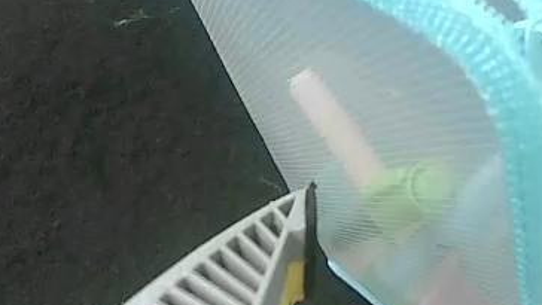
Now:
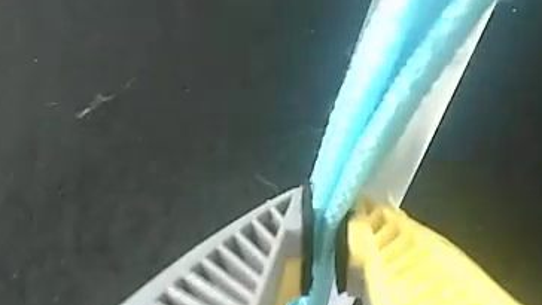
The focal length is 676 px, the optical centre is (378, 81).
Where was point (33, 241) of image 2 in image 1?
[30, 130]
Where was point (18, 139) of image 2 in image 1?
[45, 24]
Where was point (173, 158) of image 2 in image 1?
[194, 98]
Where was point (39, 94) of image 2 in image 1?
out of view
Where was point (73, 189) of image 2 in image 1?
[85, 93]
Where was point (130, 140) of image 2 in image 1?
[156, 65]
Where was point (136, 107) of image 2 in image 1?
[171, 35]
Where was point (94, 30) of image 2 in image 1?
out of view
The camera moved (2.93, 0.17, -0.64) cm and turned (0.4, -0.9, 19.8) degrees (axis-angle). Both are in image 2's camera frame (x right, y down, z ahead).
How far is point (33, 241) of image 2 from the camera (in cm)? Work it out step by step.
Same point in image 1: (30, 130)
Lens distortion: small
Without the rotation = (30, 130) rotated by (-0.4, 0.9, -19.8) degrees = (80, 247)
Shift in x = 80 - 33 = 47 px
Pixels from centre = 80 - 378 = -298 px
Depth = (focal length * move right - pixels from centre * move ahead) / shift = (676 * 2.93 - (-298) * (-0.64)) / 47 = (1980.68 - 190.72) / 47 = 1789.96 / 47 = 38.1 cm
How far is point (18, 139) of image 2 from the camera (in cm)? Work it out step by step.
Same point in image 1: (45, 24)
Lens distortion: small
Without the rotation = (45, 24) rotated by (-0.4, 0.9, -19.8) degrees = (59, 143)
Shift in x = 59 - 18 = 41 px
Pixels from centre = 59 - 378 = -319 px
Depth = (focal length * move right - pixels from centre * move ahead) / shift = (676 * 2.93 - (-319) * (-0.64)) / 41 = (1980.68 - 204.16) / 41 = 1776.52 / 41 = 43.3 cm
